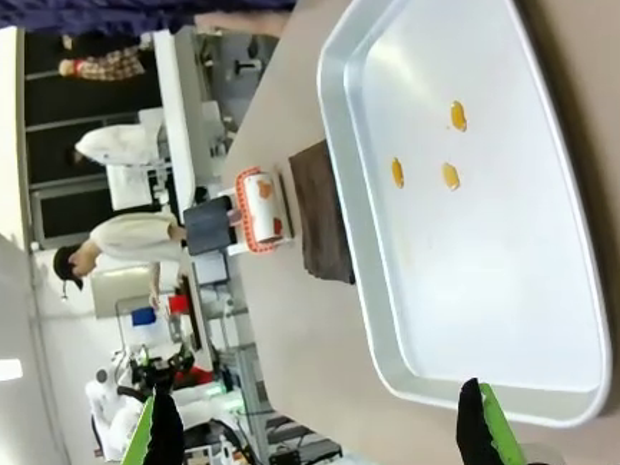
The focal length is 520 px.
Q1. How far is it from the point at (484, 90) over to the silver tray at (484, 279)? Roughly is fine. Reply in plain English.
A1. distance from the point at (484, 90) to the silver tray at (484, 279) is roughly 14 cm

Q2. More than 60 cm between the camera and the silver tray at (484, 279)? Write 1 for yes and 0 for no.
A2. 0

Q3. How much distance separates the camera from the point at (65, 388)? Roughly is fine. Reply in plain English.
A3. Looking through the camera, the point at (65, 388) is about 525 cm away.

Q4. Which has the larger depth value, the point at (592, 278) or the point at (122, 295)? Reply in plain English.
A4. Between the point at (592, 278) and the point at (122, 295), the one lying at greater depth is the point at (122, 295).

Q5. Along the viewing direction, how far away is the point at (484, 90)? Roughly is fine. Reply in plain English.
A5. The point at (484, 90) has a depth from the camera of 34 cm.

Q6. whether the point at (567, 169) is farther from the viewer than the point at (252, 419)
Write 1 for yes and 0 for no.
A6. 0

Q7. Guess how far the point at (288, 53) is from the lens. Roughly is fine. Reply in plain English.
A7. The depth of the point at (288, 53) is 71 cm.

